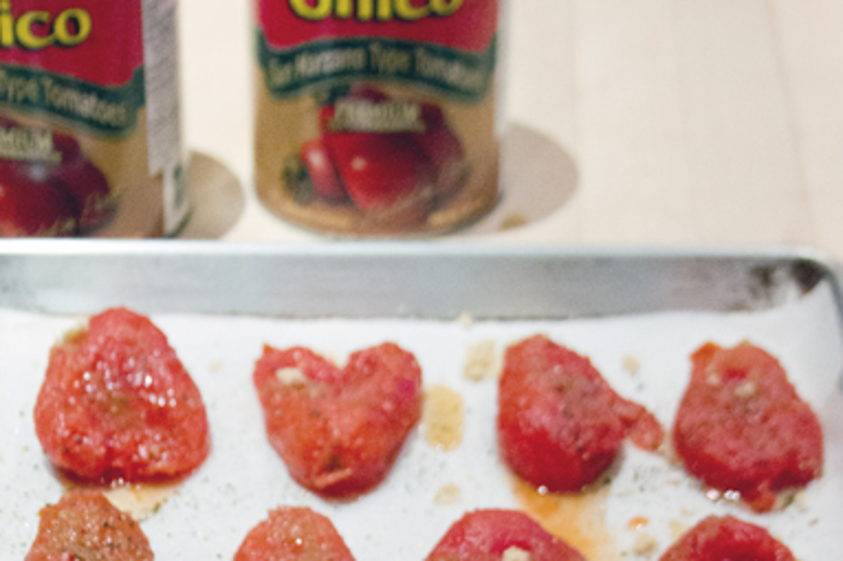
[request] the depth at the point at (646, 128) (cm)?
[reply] 96.5 cm.
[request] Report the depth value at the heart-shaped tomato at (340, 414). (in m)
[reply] 0.773 m.
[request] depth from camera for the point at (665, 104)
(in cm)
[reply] 97.8 cm.
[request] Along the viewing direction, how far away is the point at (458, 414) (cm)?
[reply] 80.5 cm.
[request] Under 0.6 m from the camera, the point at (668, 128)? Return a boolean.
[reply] False
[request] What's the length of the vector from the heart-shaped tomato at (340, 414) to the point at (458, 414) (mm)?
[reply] 53 mm.
